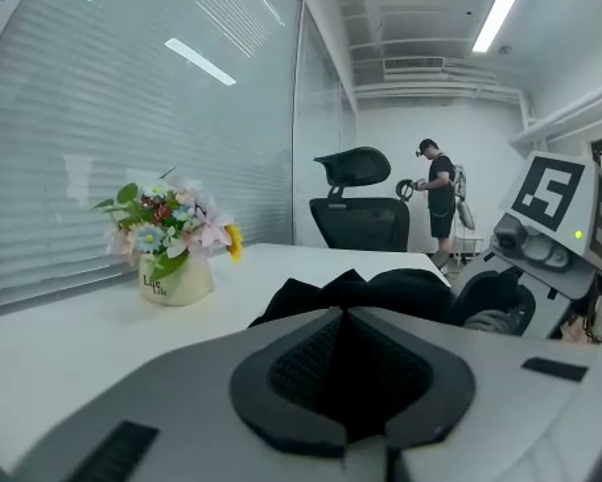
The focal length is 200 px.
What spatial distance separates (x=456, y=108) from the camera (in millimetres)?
2131

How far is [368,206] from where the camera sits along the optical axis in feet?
2.298

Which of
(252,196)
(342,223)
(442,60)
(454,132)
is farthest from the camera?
(454,132)

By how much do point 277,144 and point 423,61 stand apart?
2.835m

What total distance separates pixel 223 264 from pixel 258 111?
610mm

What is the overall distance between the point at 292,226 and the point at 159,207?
83.2 centimetres

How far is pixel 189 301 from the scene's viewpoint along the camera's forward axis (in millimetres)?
307

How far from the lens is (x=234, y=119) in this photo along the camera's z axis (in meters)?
0.610

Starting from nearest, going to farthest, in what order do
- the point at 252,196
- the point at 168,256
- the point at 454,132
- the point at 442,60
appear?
the point at 168,256, the point at 252,196, the point at 442,60, the point at 454,132

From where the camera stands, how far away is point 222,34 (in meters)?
0.447

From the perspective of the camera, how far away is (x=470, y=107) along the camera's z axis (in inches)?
79.42

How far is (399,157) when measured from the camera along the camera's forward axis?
2662 mm

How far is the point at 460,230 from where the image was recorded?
2.561 m

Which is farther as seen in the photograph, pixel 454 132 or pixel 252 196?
pixel 454 132

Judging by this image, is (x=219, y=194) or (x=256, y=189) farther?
(x=256, y=189)

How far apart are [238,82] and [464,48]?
328.6 cm

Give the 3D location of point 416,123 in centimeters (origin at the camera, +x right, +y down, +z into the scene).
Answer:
(180.3, -185.1, 245.1)

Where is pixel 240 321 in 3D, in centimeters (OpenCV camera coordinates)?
(-8.3, 11.0, 27.2)

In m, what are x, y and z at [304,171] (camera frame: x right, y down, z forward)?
(0.012, -0.417, 1.148)

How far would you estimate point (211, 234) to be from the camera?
10.63 inches

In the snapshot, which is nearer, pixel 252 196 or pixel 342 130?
pixel 252 196

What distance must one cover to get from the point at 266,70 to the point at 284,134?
315 mm

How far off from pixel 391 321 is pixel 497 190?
3.718 meters
